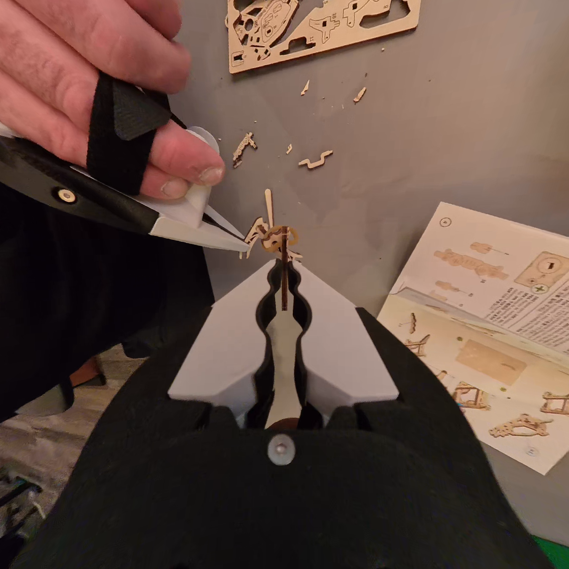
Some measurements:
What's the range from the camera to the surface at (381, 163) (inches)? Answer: About 8.1 inches from the camera.
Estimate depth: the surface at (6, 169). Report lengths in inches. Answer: I'd estimate 3.8 inches.
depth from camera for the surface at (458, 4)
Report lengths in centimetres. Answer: The camera is 16.9 centimetres from the surface at (458, 4).
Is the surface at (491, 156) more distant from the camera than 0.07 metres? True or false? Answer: true
